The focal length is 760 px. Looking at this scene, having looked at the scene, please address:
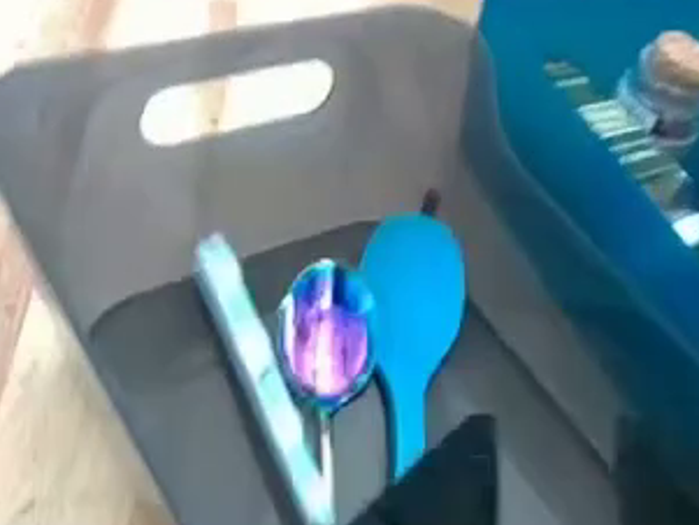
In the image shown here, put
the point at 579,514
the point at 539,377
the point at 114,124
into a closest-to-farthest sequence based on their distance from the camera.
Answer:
1. the point at 114,124
2. the point at 579,514
3. the point at 539,377

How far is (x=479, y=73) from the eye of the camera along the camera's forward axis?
234 millimetres

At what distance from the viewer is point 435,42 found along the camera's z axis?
0.222 meters

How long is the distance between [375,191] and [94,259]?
0.086 meters

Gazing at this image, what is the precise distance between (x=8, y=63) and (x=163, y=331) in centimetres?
13.6

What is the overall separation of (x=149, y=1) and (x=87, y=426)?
204 millimetres

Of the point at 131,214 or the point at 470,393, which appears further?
the point at 470,393

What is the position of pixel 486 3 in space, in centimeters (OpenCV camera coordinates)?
(5.0, -9.4, 27.4)

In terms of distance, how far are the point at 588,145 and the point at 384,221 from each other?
0.072 meters

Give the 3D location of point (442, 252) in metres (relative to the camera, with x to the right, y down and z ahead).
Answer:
(0.032, -0.003, 0.251)

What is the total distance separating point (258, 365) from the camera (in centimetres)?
22.5

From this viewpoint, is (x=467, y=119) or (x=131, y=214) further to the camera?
(x=467, y=119)

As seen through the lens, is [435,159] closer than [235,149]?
No

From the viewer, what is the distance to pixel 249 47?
0.198m

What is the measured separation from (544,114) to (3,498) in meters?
0.189

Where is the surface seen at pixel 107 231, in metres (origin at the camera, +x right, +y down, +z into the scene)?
(-0.059, -0.007, 0.203)

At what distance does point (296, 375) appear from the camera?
0.221m

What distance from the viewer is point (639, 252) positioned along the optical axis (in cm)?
20.9

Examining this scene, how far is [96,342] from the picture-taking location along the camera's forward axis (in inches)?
8.71

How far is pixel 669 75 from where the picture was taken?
0.933ft

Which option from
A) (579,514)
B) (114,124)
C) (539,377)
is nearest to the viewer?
(114,124)

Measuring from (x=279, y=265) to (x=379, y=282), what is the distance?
0.105 feet

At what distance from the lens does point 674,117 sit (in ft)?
0.953
